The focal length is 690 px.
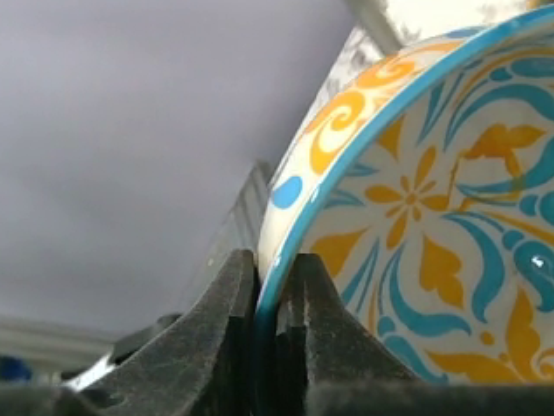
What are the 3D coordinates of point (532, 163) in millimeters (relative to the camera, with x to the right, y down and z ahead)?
(68, -12, 180)

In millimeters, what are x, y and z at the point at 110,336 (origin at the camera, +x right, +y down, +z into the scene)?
(-204, 157, 862)

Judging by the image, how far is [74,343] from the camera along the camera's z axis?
838 millimetres

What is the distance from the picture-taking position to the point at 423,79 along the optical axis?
114 mm

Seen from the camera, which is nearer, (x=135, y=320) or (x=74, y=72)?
(x=74, y=72)

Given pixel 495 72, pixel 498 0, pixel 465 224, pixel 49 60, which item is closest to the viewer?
pixel 495 72

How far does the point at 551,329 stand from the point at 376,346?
0.377ft

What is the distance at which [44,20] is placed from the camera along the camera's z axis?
61.8 cm

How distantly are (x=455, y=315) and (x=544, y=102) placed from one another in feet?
0.199

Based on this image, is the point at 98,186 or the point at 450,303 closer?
the point at 450,303

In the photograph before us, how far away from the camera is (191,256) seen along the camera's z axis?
82.0cm

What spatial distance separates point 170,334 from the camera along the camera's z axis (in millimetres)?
98

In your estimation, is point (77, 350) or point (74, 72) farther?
point (77, 350)

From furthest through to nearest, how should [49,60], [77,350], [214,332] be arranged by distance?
1. [77,350]
2. [49,60]
3. [214,332]

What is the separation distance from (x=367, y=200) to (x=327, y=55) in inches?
21.53

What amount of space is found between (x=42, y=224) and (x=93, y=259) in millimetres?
73

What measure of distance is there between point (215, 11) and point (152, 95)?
0.348ft

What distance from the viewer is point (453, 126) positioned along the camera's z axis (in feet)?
0.551

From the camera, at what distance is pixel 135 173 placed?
0.737m

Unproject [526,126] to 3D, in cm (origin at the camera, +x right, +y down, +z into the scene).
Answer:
(6.4, -2.1, 17.3)

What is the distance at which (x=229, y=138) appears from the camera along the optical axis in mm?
731

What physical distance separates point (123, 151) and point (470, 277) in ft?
1.886

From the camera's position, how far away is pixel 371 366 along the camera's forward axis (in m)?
0.086
